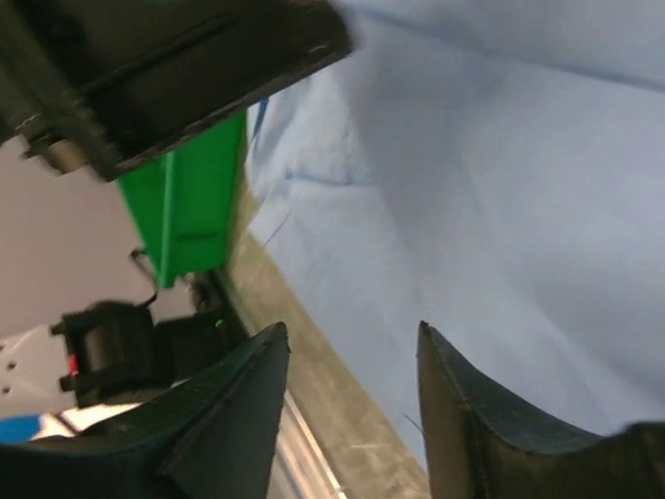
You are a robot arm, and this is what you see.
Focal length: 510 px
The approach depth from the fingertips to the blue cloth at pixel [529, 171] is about 7.1 cm.
